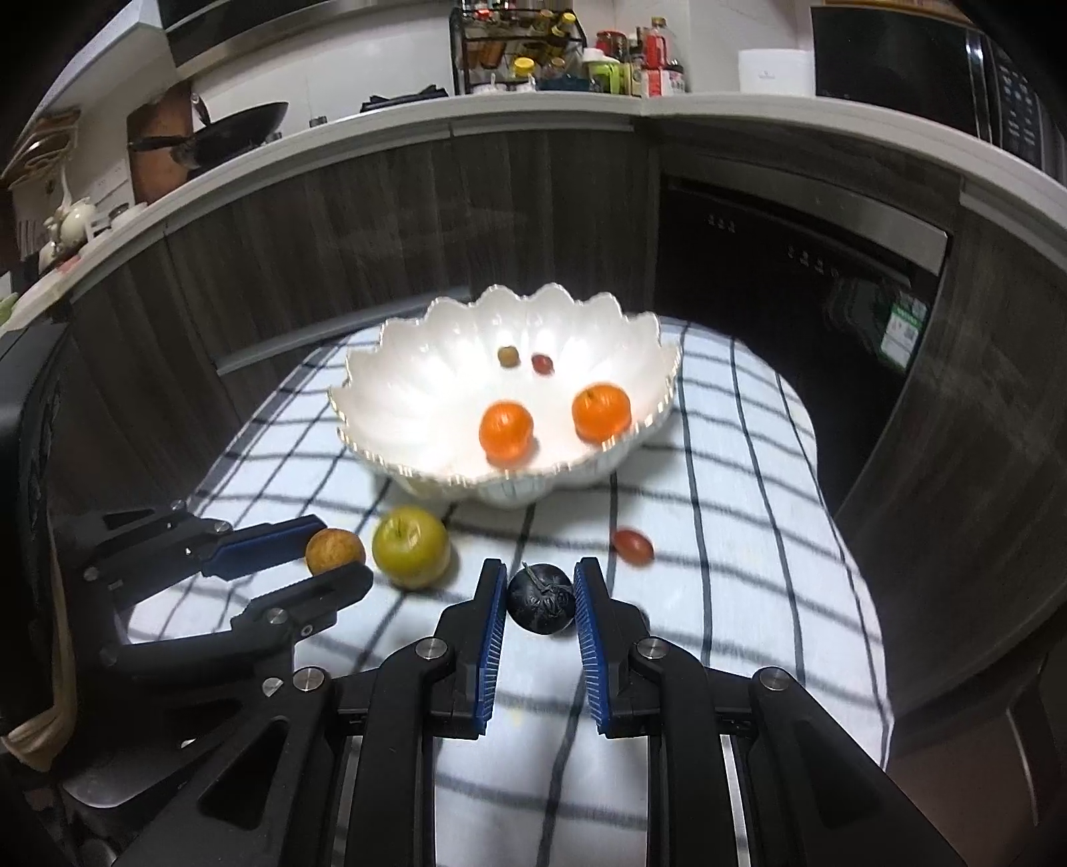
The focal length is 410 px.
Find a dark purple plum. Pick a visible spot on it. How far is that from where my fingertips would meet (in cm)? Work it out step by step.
Where the fingertips would meet: pixel (542, 573), depth ~ 12.9 cm
Dark purple plum: pixel (540, 597), depth ~ 11.0 cm
Forward = object depth - fingertip depth = 11.0 - 12.9 = -1.9 cm
Right of the fingertips ~ -0.1 cm
Down from the fingertips ~ 0.2 cm
Distance = sqrt(forward**2 + right**2 + down**2) = sqrt((-1.9)**2 + (-0.1)**2 + 0.2**2) = 1.9 cm
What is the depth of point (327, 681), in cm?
6.4
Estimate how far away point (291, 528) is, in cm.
14.6
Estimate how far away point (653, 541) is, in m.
0.256
